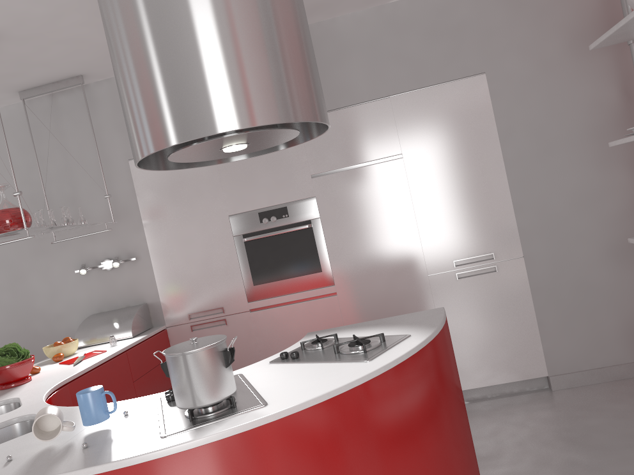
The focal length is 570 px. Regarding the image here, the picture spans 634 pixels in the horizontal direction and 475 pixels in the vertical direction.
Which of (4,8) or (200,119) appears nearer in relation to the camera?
(200,119)

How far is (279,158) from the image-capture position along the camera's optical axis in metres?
3.71

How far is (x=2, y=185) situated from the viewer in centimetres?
293

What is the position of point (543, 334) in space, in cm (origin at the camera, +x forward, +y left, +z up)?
(356, -142, -61)

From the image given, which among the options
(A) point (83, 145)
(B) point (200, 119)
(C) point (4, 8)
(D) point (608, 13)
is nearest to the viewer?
(B) point (200, 119)

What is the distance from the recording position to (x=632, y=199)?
11.3ft

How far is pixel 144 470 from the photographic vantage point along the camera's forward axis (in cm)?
142

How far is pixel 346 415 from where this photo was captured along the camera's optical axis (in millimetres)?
1629

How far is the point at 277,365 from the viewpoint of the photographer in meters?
2.04

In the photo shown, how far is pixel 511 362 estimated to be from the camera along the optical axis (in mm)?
3596

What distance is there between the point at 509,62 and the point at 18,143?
10.9ft

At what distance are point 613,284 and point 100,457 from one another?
3.14 meters

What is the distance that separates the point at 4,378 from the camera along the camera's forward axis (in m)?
2.73

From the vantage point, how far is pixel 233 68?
155 centimetres

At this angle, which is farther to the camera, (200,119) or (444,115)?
(444,115)

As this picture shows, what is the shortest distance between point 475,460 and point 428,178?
1836 millimetres

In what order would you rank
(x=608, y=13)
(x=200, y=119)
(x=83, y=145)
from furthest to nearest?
(x=83, y=145)
(x=608, y=13)
(x=200, y=119)

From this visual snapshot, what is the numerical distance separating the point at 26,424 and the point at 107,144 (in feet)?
7.27

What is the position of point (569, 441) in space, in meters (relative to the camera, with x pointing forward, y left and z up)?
(2.86, -1.27, -1.03)

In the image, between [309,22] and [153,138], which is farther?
[309,22]

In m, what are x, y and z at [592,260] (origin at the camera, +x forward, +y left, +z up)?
(3.50, -1.69, -0.14)

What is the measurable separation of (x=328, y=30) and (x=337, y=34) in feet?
0.19

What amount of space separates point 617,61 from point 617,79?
106 millimetres
